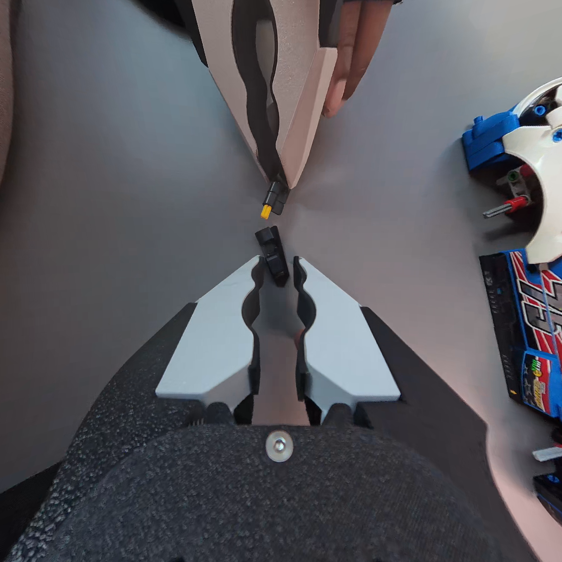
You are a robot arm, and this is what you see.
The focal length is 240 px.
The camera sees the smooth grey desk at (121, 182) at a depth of 0.153 m.
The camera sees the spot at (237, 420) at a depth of 0.156 m.
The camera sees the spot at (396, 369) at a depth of 0.070 m.
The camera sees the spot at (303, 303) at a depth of 0.107 m.
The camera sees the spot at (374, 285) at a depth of 0.157 m.
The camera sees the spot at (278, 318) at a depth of 0.156 m.
